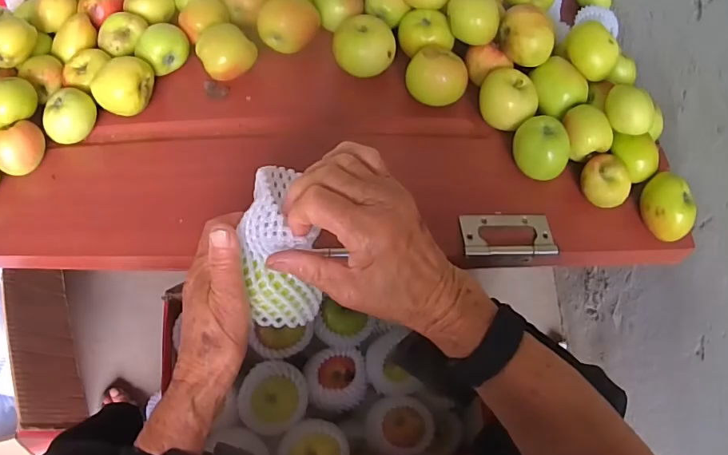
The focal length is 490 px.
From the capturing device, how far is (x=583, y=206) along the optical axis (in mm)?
501

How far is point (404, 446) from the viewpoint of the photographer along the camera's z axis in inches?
21.91

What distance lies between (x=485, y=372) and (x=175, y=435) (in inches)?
8.29

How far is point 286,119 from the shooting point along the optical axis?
52.0 cm

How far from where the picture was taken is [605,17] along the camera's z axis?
58.3 centimetres

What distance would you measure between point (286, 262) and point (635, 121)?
403 millimetres

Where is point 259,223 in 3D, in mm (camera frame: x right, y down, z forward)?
(-67, -2, 309)

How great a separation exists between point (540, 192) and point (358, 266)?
0.292 m

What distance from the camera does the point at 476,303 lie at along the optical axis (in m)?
0.311

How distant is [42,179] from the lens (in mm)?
449

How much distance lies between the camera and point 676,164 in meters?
0.544

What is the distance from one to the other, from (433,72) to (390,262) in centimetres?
28.8

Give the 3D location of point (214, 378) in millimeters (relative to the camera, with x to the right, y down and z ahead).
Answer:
(-96, 101, 302)

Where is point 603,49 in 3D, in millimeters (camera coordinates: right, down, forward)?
(279, -195, 480)

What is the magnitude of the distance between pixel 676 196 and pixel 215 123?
52.0 cm

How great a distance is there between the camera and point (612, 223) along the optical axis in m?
0.497

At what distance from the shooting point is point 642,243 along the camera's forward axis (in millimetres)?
504

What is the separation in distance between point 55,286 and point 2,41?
1.329 feet
